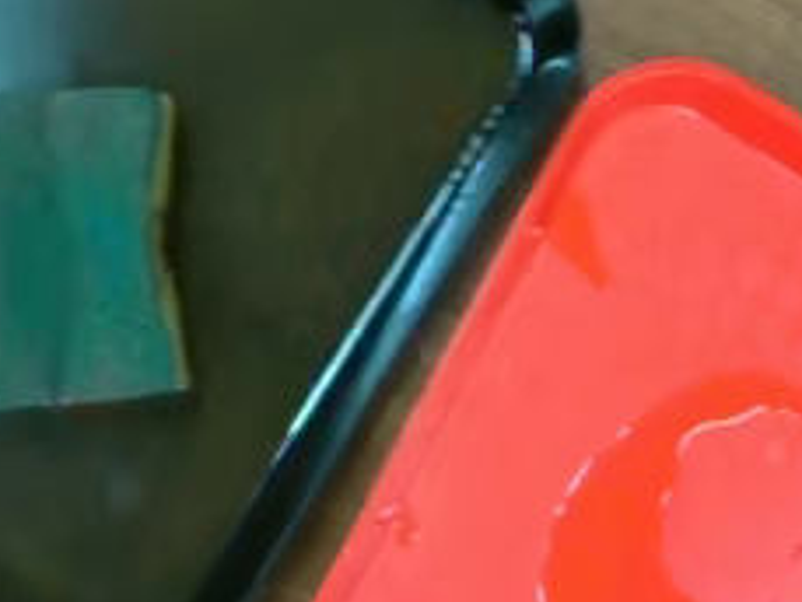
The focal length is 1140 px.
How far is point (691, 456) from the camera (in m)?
0.399
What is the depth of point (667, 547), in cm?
39.3
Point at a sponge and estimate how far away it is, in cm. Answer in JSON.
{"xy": [78, 246], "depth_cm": 32.8}
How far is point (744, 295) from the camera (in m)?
0.410
